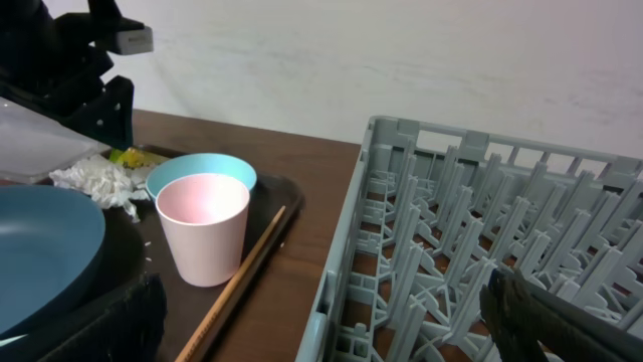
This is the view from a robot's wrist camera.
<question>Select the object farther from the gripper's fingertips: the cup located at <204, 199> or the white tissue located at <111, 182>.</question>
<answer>the white tissue</answer>
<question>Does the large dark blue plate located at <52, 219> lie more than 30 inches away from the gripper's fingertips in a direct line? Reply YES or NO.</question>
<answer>NO</answer>
